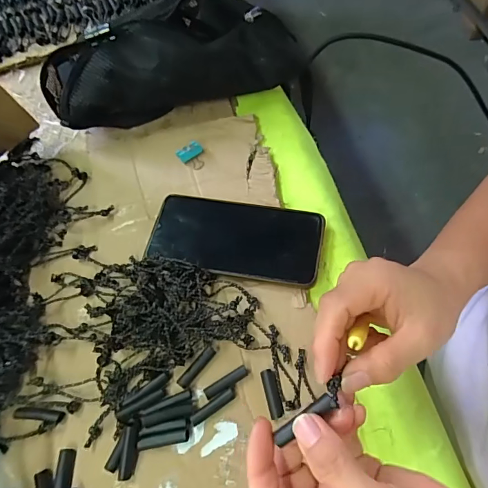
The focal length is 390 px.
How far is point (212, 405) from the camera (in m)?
0.300
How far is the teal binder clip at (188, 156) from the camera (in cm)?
42.0
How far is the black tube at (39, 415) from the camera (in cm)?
30.5
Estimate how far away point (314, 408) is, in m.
0.200
